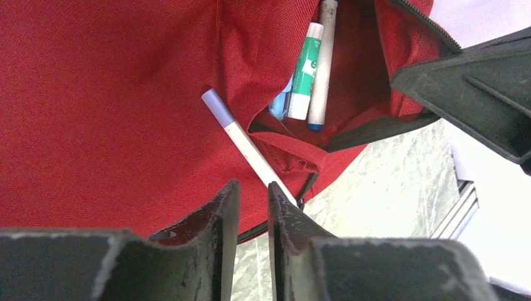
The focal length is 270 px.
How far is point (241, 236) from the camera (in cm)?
22.6
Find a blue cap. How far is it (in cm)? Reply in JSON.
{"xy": [314, 126], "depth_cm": 24.6}
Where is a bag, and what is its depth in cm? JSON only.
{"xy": [120, 155], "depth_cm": 17.5}
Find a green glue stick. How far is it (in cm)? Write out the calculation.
Location: (307, 64)
Endpoints: (296, 118), (314, 22)
Apparent size = sqrt((314 - 296)^2 + (118 - 22)^2) = 98 px
Actual size: about 7.8 cm
Depth = focal length * actual size / apparent size = 270 * 7.8 / 98 = 21.5 cm
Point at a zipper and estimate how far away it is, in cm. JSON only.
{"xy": [454, 48], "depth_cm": 14.3}
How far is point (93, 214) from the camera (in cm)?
16.3
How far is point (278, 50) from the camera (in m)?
0.168
